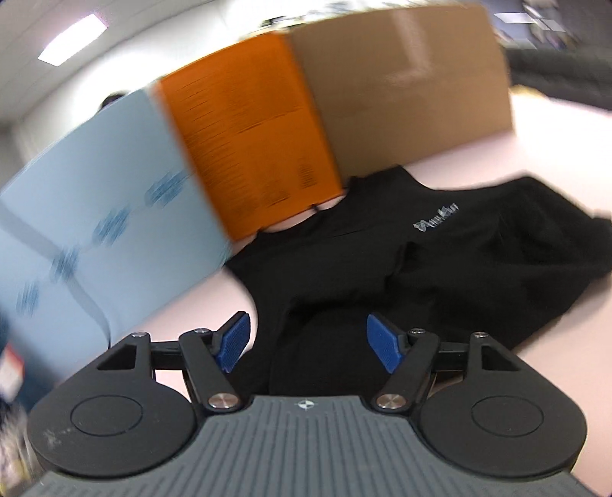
depth difference (point (274, 241) farther than point (531, 231)): 169 mm.
sensor-to-point (190, 36) distance: 2663 mm.
depth of point (155, 50): 2567 mm.
point (179, 239) depth (from camera): 347 mm.
closer one (point (104, 359), point (177, 187)): Point (104, 359).
distance from point (531, 231) to point (155, 50): 4054 mm.
distance point (274, 241) to point (190, 36): 3842 mm.
